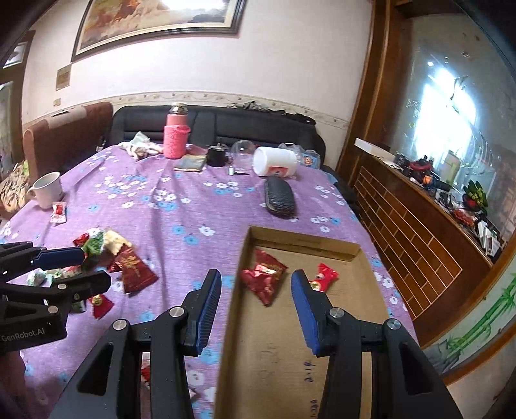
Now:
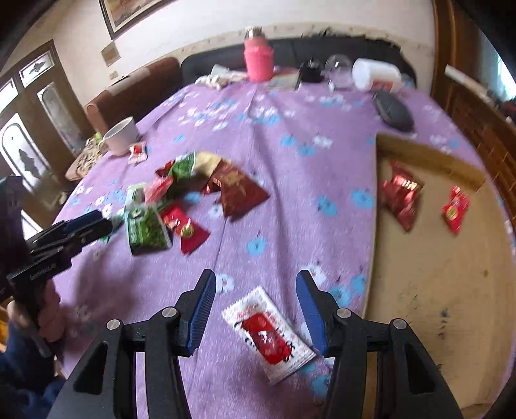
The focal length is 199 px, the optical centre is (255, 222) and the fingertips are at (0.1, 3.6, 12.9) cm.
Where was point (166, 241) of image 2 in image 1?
[81, 306]
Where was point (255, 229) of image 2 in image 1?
[147, 304]
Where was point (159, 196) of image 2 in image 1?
[75, 266]
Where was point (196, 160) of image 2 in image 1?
[105, 238]
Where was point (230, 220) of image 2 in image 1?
[128, 295]
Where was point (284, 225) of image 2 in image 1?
[167, 302]
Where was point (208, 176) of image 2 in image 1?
[114, 254]
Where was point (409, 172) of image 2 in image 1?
[274, 257]
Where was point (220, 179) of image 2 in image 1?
[121, 262]
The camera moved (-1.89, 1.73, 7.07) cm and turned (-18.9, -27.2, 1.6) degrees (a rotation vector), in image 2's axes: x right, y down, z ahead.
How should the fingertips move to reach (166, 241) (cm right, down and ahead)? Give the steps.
Match in image 1: (81, 306)
Lens distortion: too large to triangulate
Depth by eye ≈ 19.7 cm
Right of the camera ≈ -9.4 cm
Down from the camera ≈ 2.1 cm
From the fingertips = (right, down, depth) − fingertips = (-9.4, 2.1, 19.7) − (0.1, 3.6, 12.9) = (-9.5, -1.5, 6.8) cm
Between the fingers? no
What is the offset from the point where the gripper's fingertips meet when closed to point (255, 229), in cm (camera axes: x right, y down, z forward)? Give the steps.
Match in image 1: (147, 304)
Lens distortion: too large to triangulate
Depth by eye ≈ 19.1 cm
Right of the camera = (x − centre x) × depth / focal length = (255 − 255) × 19.1 / 199 = 0.0 cm
Down from the camera = (y − centre y) × depth / focal length = (229 − 222) × 19.1 / 199 = 0.7 cm
From the fingertips = (right, down, depth) − fingertips = (0.0, 0.7, 19.1) − (0.1, 3.6, 12.9) = (-0.1, -2.9, 6.2) cm
Between the fingers? no
